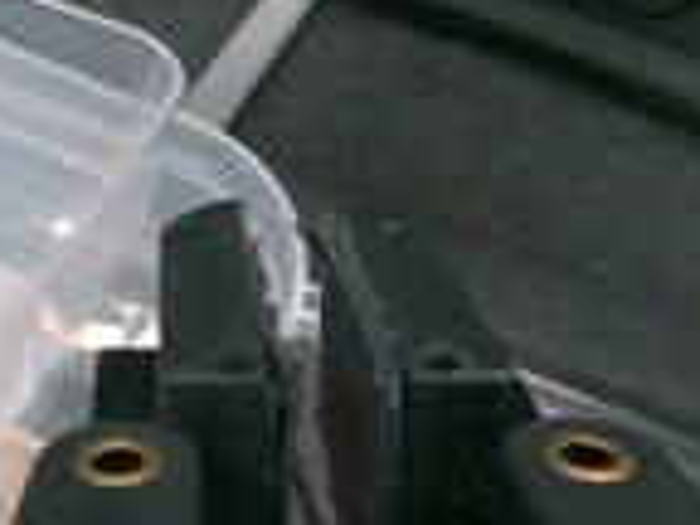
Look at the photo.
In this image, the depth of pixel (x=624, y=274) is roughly 1.41 meters.
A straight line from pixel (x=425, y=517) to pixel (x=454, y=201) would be 1.35 meters long.
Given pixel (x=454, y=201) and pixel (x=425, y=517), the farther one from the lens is pixel (x=454, y=201).
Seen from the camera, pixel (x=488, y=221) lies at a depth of 1.41 meters.
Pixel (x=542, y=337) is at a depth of 1.31 meters.
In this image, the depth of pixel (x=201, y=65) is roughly 1.46 meters.
